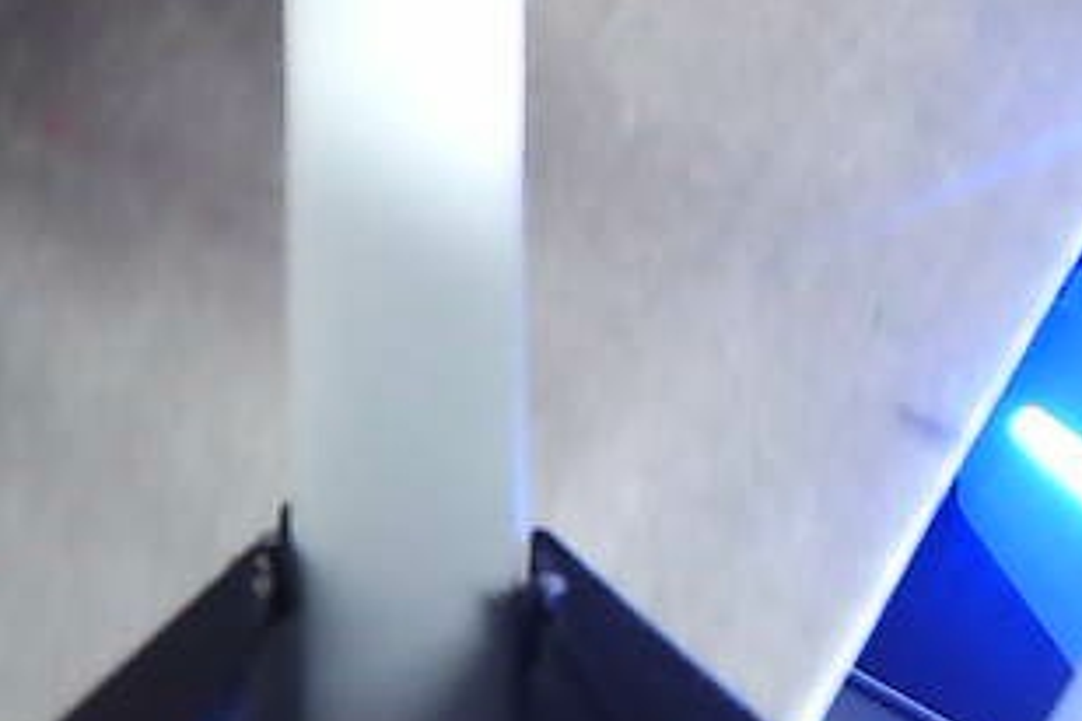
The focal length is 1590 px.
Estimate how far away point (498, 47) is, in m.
0.11
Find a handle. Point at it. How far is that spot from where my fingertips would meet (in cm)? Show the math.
Where the fingertips would meet: pixel (407, 586), depth ≈ 13.3 cm
Handle: pixel (407, 54), depth ≈ 11.1 cm
Forward = object depth - fingertip depth = 11.1 - 13.3 = -2.2 cm
Right of the fingertips ≈ 0.0 cm
Down from the fingertips ≈ -4.2 cm
Straight-line distance = sqrt(forward^2 + right^2 + down^2) = sqrt((-2.2)^2 + 0.0^2 + (-4.2)^2) = 4.7 cm
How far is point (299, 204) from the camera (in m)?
0.11
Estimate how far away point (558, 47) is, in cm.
24.2
